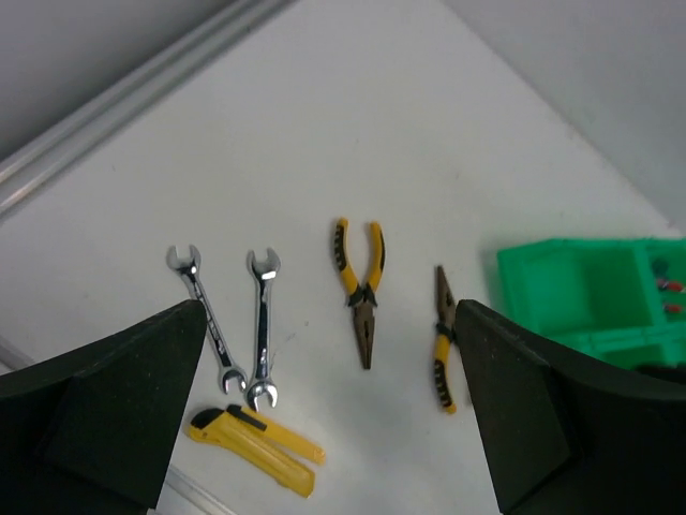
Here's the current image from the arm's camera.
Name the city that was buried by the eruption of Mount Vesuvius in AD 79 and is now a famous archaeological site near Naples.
The city was Pompeii.
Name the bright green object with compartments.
A plastic tray
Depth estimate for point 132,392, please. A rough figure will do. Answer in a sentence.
The camera sees point 132,392 at a depth of 100 mm.
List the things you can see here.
Wrenches, pliers, utility knife, green tray, metal rails, gripper fingers
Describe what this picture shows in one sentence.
Two black gripper fingers are above a white surface with wrenches, pliers, a yellow utility knife and a green tray on it.
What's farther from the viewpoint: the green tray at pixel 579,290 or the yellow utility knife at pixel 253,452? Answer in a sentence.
Of the two, the green tray at pixel 579,290 and the yellow utility knife at pixel 253,452, the farther is the green tray.
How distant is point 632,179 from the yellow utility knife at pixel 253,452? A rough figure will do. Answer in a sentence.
From the yellow utility knife at pixel 253,452 to point 632,179 it is 697 mm.
